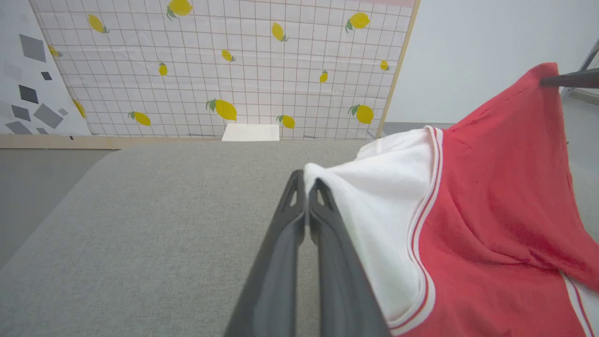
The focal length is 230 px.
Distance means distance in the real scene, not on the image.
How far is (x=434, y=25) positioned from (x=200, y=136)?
1140 mm

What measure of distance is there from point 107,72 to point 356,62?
925 mm

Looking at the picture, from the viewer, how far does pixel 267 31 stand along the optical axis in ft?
2.56

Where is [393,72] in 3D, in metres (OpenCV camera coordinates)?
(0.380, -0.355, 0.913)

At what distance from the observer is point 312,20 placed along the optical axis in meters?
0.78

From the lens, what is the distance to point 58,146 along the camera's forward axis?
973 millimetres

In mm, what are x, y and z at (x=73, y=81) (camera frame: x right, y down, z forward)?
(-840, -296, 807)

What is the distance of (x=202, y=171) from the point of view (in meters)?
0.39

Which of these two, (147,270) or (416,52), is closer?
(147,270)

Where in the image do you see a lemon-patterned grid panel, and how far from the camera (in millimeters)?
(234, 66), 840 millimeters

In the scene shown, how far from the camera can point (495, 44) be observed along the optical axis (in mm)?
1054

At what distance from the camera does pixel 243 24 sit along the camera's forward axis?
76.1 cm

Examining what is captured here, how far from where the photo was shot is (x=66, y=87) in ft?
2.69

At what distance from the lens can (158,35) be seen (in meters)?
0.75

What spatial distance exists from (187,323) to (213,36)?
0.83 m

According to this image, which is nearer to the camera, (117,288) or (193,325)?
(193,325)

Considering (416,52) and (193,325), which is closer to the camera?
(193,325)

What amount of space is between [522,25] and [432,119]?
0.57 metres
